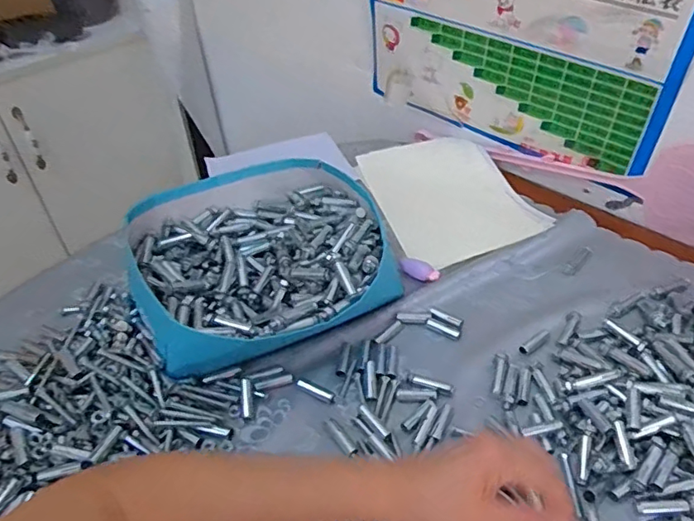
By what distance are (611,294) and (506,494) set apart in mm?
358

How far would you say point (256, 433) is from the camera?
20.37 inches

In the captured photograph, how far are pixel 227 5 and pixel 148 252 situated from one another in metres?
0.791

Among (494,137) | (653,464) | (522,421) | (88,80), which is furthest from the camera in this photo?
(88,80)

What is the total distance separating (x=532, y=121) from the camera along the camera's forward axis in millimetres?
781

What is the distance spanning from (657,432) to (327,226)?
384mm

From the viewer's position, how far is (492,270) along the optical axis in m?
0.658

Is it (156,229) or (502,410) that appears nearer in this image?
(502,410)

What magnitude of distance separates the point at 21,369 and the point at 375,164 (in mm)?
543

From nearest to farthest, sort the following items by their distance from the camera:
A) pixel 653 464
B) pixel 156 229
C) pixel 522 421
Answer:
1. pixel 653 464
2. pixel 522 421
3. pixel 156 229

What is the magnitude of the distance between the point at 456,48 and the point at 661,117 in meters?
0.293

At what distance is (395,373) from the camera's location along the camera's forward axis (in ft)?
1.819

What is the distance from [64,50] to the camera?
112.2 centimetres

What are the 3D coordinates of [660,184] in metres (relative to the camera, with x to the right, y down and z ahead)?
(0.405, -0.098, 0.699)

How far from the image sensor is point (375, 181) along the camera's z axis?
84.3 cm

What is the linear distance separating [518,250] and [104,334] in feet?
1.628

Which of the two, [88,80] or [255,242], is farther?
[88,80]

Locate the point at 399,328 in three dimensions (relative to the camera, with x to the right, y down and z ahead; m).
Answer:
(0.058, 0.076, 0.602)

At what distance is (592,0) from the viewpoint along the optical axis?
63.9 centimetres

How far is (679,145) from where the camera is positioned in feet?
2.152

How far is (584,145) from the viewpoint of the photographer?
0.747 metres

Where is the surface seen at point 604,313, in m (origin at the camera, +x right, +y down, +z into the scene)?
(0.289, 0.059, 0.605)
